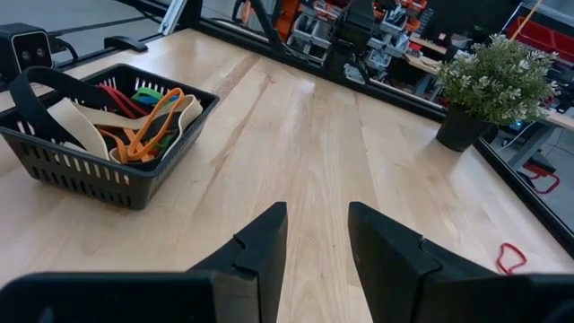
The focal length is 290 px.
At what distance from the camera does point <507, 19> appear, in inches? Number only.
138.0
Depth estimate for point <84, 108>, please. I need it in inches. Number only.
9.9
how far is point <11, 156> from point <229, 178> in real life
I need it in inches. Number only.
7.1
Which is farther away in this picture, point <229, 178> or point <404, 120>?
point <404, 120>
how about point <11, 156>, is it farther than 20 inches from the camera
no
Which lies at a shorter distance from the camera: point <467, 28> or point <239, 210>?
point <239, 210>
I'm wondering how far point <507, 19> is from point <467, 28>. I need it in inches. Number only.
18.4
